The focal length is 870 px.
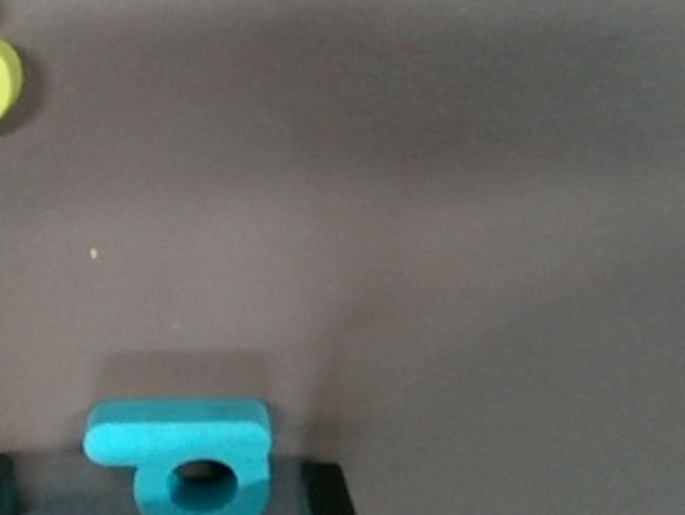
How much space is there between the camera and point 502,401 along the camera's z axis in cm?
16.1

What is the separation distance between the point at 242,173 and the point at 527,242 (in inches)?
1.94

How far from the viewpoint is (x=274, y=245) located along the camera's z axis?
14.3 cm

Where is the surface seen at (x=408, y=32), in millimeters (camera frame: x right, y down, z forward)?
(10, -35, 134)

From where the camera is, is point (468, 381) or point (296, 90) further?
point (468, 381)

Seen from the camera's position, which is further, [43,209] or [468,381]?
[468,381]

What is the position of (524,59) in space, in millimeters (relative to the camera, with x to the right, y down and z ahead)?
(28, -31, 139)

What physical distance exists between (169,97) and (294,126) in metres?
0.020

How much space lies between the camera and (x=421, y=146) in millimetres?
141

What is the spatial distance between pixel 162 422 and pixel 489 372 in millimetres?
58

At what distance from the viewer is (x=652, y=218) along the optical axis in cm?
15.3

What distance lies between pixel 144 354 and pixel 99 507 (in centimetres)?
3.2

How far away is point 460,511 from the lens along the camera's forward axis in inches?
6.65

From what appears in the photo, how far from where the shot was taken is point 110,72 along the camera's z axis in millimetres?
128

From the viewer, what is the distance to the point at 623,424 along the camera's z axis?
0.549 feet

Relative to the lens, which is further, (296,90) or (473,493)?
(473,493)

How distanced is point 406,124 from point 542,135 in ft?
0.074

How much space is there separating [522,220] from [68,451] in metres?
0.088

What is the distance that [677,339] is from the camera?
162 mm

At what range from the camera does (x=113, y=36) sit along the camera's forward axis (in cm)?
12.6

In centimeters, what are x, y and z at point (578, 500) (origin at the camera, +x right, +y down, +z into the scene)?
(4.3, 4.5, 17.2)
